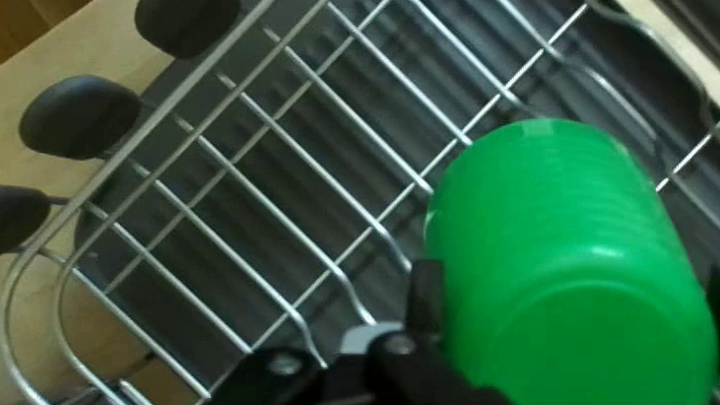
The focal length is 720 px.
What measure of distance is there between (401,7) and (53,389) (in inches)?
11.49

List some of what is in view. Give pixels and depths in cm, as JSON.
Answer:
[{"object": "cup", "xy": [584, 300], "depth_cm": 13.7}]

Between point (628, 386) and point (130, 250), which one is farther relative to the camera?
point (130, 250)

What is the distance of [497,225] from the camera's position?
160 mm

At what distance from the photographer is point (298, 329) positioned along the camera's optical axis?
37.3 centimetres

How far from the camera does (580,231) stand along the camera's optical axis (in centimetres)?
14.5

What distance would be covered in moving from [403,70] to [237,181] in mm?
100

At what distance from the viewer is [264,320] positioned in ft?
1.229

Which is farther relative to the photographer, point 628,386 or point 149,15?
point 149,15

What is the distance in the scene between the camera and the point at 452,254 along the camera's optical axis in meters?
0.166

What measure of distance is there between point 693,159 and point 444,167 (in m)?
0.129

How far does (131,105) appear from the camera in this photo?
1.050 feet

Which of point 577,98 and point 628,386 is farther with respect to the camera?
point 577,98

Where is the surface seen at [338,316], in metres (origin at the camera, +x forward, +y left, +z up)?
(0.373, 0.011, -0.059)

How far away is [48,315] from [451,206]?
0.326 m

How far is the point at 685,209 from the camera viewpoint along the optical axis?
36.1 centimetres

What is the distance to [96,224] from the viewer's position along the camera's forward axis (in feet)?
1.254

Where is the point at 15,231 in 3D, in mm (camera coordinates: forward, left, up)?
(329, 146, -13)
